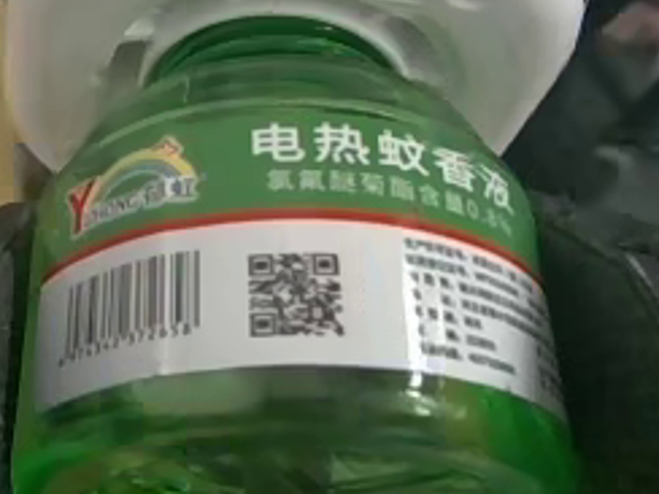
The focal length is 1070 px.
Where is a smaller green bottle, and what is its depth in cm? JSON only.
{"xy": [290, 373], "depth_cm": 6.5}
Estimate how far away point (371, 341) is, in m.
0.066
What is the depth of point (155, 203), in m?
0.074
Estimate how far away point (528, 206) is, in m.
0.083
